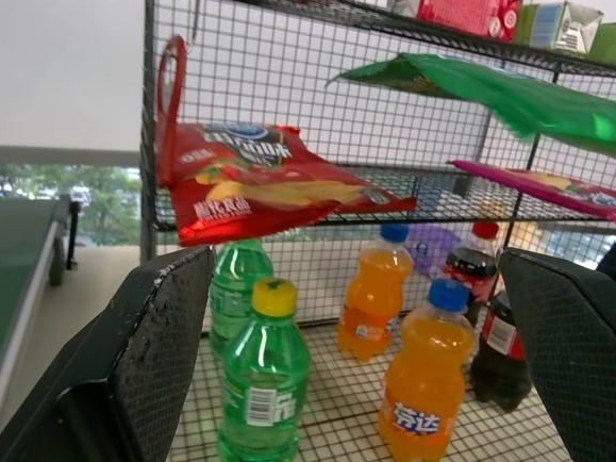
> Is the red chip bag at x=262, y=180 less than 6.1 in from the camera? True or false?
false
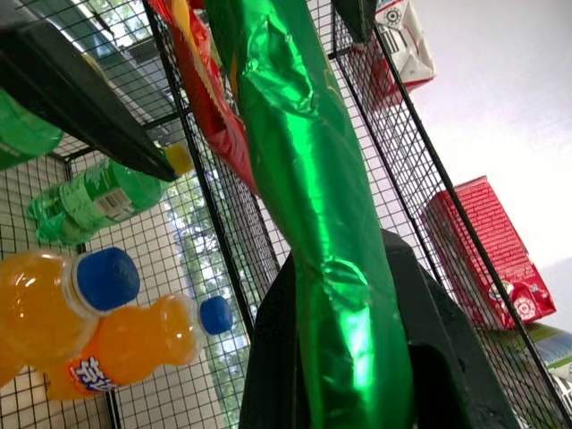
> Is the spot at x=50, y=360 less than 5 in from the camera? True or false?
false
